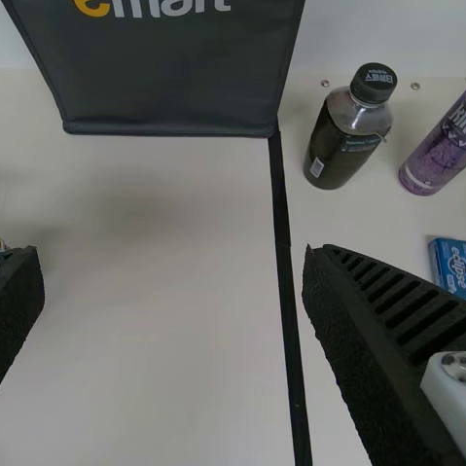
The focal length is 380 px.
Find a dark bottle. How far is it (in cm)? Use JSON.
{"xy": [353, 123], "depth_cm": 39.6}
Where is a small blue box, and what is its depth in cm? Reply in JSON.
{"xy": [450, 261], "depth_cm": 44.7}
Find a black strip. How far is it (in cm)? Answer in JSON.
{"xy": [302, 446], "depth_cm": 38.2}
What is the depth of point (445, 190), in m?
0.513
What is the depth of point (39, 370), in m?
0.408
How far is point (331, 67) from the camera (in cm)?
59.3
